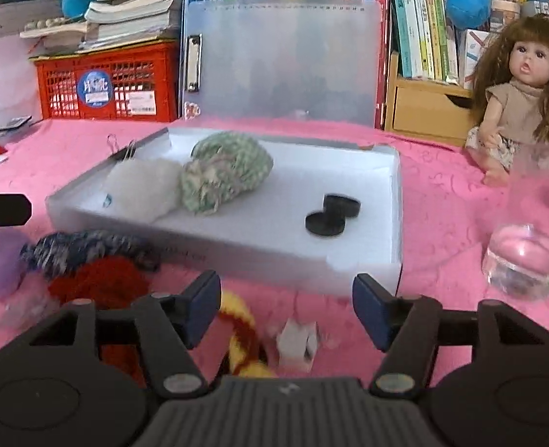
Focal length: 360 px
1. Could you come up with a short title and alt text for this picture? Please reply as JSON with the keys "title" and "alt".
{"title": "Tray on a Pink Table", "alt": "A shallow white tray holding a few soft-looking items and a dark object on a pink surface, with a red basket, books and a doll behind it."}
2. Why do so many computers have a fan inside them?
The fan moves air over the hot parts to keep them from overheating.
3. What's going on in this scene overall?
A shallow white tray sits on a pink surface with a pale item, a greenish patterned item and a dark rounded object inside it. Colourful soft-looking items lie in front of it, near the dark gripper fingers. Behind it are a red basket, some books, a wooden piece and a long-haired doll.
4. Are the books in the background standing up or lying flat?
Standing upright
5. How much farther from the viewer is the surface at (x=81, y=11) than the surface at (x=221, y=340) in centimeters? No need to be exact.
Depth difference is 39 cm.
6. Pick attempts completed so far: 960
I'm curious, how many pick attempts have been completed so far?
So far, 960 pick attempts have been completed.
7. For this photo, is the surface at (x=30, y=264) or the point at (x=297, y=342) closer to the camera?
the point at (x=297, y=342)
